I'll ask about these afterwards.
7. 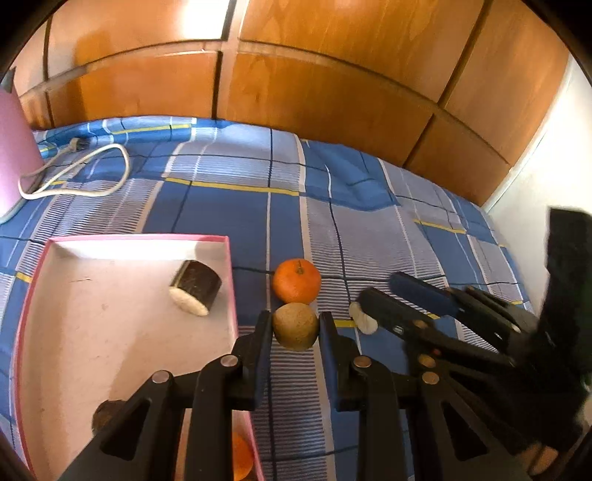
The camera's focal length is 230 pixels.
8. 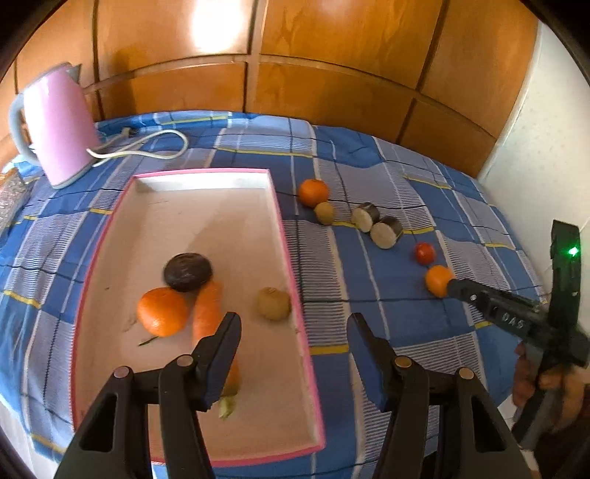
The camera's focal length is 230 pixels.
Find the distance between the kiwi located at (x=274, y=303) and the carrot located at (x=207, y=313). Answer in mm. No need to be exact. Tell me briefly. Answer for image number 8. Estimated: 51 millimeters.
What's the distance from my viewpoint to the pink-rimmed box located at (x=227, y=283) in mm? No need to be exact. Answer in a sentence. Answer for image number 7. It's 156 millimeters away.
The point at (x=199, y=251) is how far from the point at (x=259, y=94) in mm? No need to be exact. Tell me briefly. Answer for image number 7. About 273 millimeters apart.
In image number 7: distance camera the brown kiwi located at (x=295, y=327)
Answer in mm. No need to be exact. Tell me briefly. About 113 millimeters.
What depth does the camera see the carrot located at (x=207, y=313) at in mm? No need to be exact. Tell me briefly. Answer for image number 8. Maybe 157 millimeters.
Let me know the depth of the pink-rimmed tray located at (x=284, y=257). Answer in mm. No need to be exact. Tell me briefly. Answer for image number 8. Estimated at 194 millimeters.
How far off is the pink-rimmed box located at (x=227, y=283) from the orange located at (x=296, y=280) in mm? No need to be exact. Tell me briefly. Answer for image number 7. Around 52 millimeters.
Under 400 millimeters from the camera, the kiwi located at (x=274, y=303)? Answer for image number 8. Yes.
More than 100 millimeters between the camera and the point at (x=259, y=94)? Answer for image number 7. Yes.
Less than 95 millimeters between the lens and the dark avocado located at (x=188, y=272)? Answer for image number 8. No.
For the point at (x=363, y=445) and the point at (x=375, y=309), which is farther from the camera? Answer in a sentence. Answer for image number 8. My answer is the point at (x=375, y=309).
